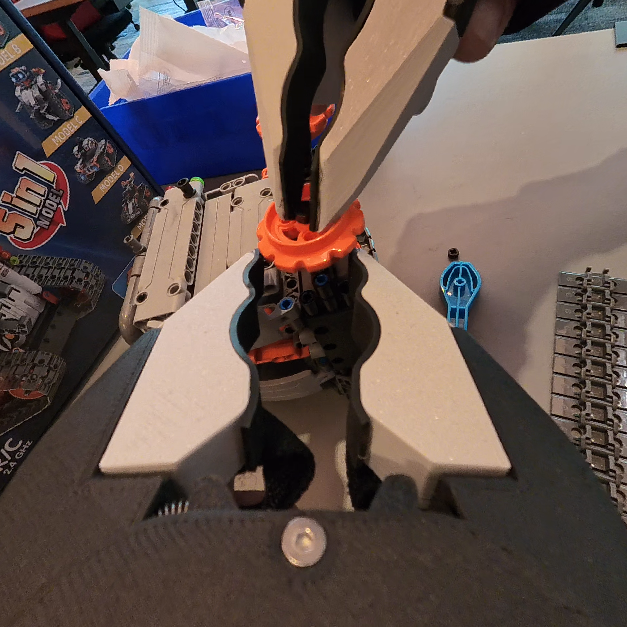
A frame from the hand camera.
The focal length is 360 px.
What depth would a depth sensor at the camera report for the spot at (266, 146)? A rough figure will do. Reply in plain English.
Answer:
About 11 centimetres.
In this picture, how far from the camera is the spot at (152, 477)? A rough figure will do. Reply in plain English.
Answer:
6 centimetres from the camera.
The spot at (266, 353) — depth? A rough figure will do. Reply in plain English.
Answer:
Somewhere near 19 centimetres.
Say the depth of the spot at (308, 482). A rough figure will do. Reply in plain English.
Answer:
It's roughly 21 centimetres from the lens.
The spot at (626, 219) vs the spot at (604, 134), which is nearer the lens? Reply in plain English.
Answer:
I'd say the spot at (626, 219).
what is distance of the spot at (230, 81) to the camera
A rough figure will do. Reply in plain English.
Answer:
Maybe 29 centimetres.
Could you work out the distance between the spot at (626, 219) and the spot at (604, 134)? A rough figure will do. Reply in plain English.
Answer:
Close to 10 centimetres.
